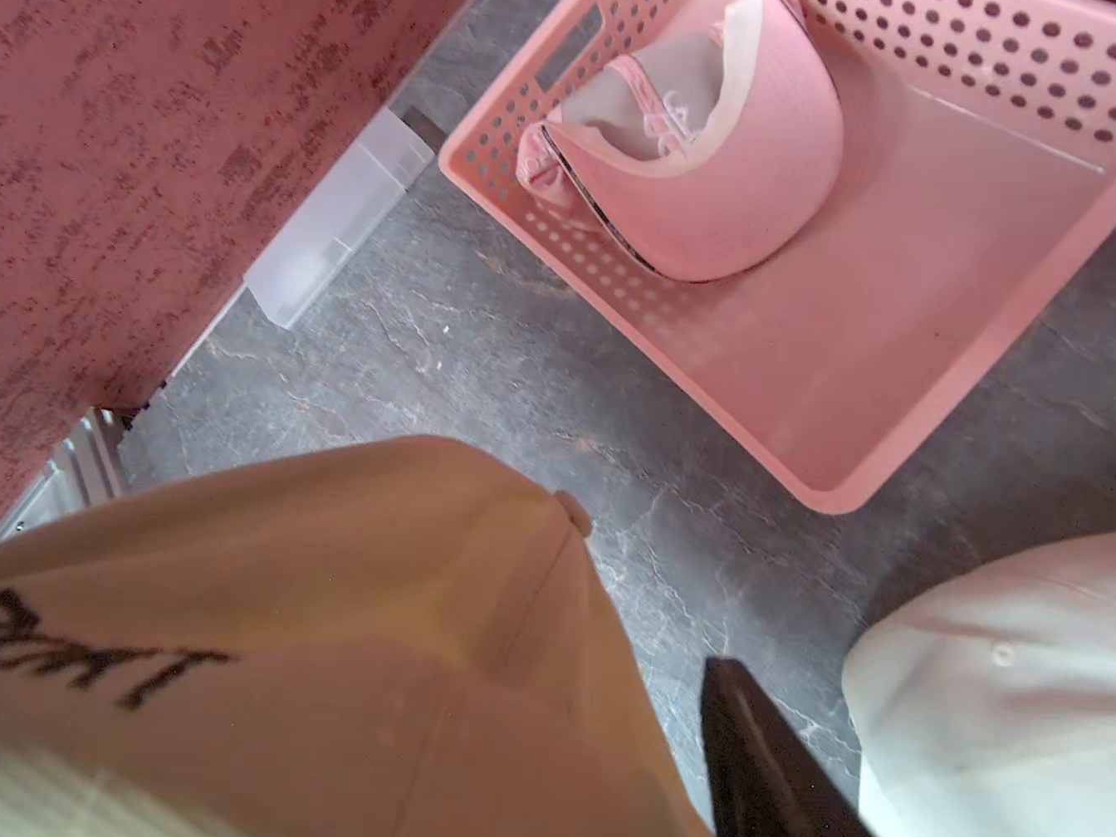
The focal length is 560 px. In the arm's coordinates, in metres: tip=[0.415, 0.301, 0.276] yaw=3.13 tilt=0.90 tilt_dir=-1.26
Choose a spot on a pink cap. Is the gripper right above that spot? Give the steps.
Pink cap: at (709, 149)
Going straight down, the gripper lands at: (739, 638)
Error right in the image ≈ 0.015 m, after correcting for the viewing angle (in raw pixels, the point is left of the landing spot)
Error up in the image ≈ 0.291 m
Image right, in the arm's axes = (cos(yaw), sin(yaw)) = (cos(3.13), sin(3.13)) = (-1.000, 0.012)
Image up, in the arm's axes = (-sin(yaw), cos(yaw)) = (-0.012, -1.000)
Move = error right · image right + error up · image up = 0.015 · (-1.000, 0.012) + 0.291 · (-0.012, -1.000) = (-0.018, -0.291) m
Goal = tip + move = (0.415, 0.301) + (-0.018, -0.291) = (0.397, 0.010) m
Length of the move = √((-0.018)² + (-0.291)²) = 0.292 m
Lined up (within 0.02 m)? 0.292 ≥ 0.02, so no
